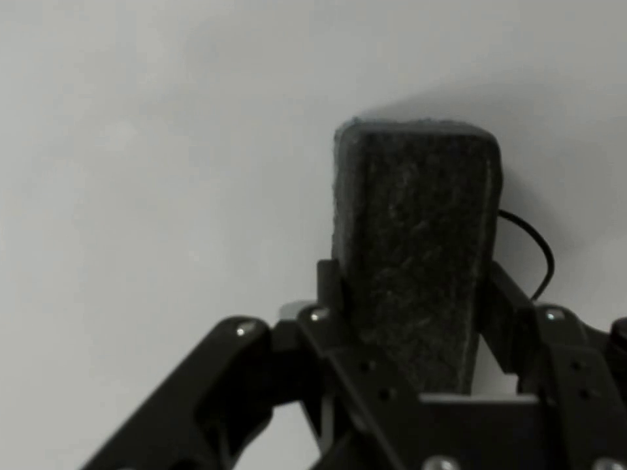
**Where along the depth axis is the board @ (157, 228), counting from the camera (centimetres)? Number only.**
19.4

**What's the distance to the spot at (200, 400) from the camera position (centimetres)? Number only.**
9.2

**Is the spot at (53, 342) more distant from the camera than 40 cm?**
Nope

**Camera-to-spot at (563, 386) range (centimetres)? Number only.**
8.9

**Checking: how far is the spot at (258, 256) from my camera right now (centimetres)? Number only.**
19.7

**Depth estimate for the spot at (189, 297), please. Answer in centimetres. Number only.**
20.3

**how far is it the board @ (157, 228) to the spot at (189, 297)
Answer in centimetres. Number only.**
3.2

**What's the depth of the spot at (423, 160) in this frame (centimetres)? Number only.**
13.9

